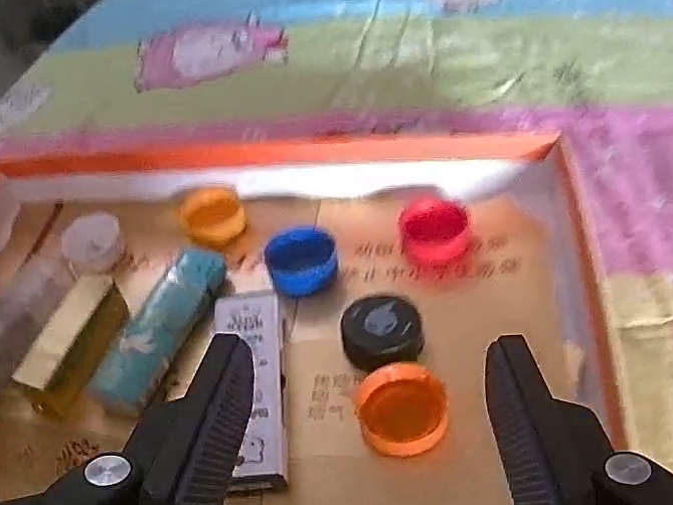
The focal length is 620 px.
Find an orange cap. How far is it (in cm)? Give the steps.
Location: (398, 401)
Edges: (358, 418), (447, 400)
Size in the image = sqrt((447 - 358)^2 + (418 - 400)^2) = 91 px
Actual size: about 2.9 cm
Depth = focal length * actual size / size in the image = 620 * 2.9 / 91 = 19.8 cm
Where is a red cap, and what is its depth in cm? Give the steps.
Location: (433, 223)
Edges: (400, 235), (469, 227)
Size in the image = sqrt((469 - 400)^2 + (235 - 227)^2) = 69 px
Actual size: about 2.9 cm
Depth = focal length * actual size / size in the image = 620 * 2.9 / 69 = 26.1 cm
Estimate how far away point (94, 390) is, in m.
0.20
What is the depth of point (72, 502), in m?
0.07
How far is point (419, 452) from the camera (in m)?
0.19
